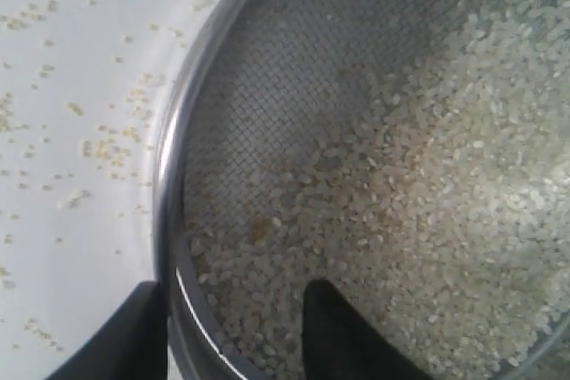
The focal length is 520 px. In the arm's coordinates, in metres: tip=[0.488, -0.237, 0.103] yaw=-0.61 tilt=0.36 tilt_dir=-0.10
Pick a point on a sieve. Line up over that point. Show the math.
Sieve: pixel (315, 16)
Spot straight below the gripper: (175, 242)
Offset right in the image ≈ 0.049 m
Offset up in the image ≈ 0.073 m
Image right, in the arm's axes = (cos(yaw), sin(yaw)) = (cos(-0.61), sin(-0.61)) = (0.820, -0.573)
Image up, in the arm's axes = (-sin(yaw), cos(yaw)) = (0.573, 0.820)
Move = offset right × image right + offset up × image up = 0.049 × (0.820, -0.573) + 0.073 × (0.573, 0.820) = (0.082, 0.032) m
New position = tip + move = (0.488, -0.237) + (0.082, 0.032) = (0.570, -0.205) m
Length of the move = √(0.082² + 0.032²) = 0.088 m
Lined up already (within 0.02 m)? 0.088 ≥ 0.02, so no
